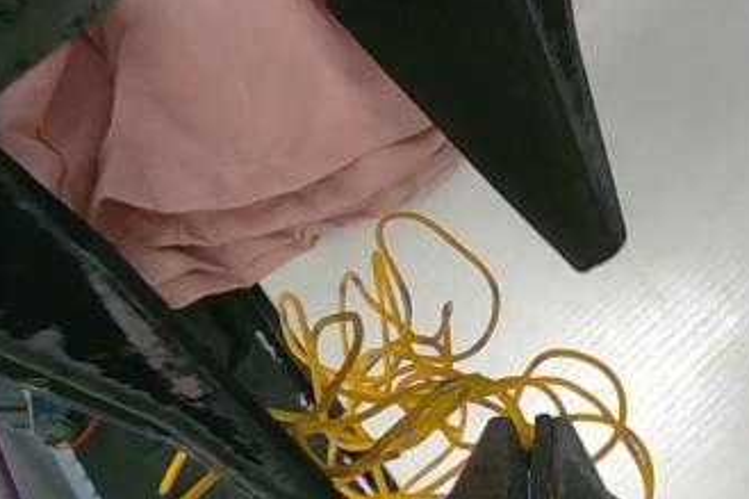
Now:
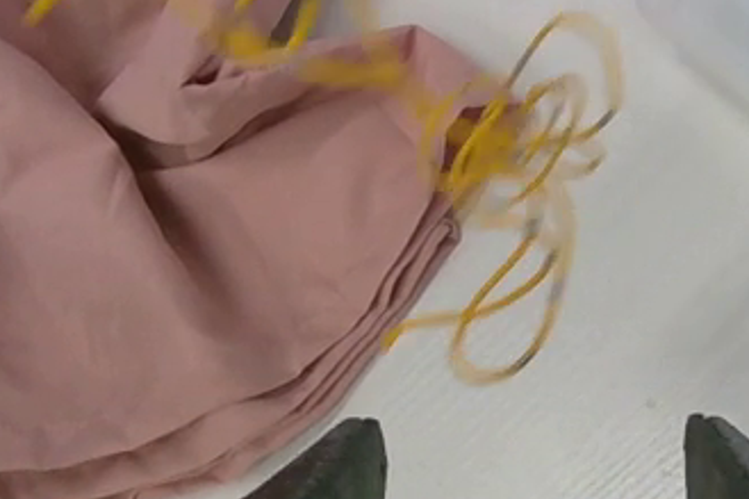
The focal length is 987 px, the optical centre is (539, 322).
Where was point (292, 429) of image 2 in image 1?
[435, 168]
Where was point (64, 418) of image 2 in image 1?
[234, 163]
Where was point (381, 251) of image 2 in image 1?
hidden
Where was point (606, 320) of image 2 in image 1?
[716, 63]
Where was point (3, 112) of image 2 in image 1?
out of view
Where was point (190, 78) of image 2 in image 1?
out of view
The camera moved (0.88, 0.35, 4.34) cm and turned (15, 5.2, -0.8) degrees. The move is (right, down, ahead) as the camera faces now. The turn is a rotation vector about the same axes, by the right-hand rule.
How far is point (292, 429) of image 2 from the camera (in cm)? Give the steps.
Match in image 1: (435, 168)
Lens distortion: small
Corrected for the turn = (435, 168) rotated by (-15, -5.2, 0.8) degrees = (344, 426)
Shift in x = 344 - 292 = 52 px
Pixels from centre = 344 - 539 = -195 px
Depth = (focal length * move right - pixels from centre * move ahead) / shift = (987 * 0.88 - (-195) * 4.34) / 52 = (868.56 - (-846.3)) / 52 = 1714.86 / 52 = 33.0 cm
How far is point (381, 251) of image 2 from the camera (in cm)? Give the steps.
Match in image 1: hidden, so can't triangulate
Depth: about 34.0 cm
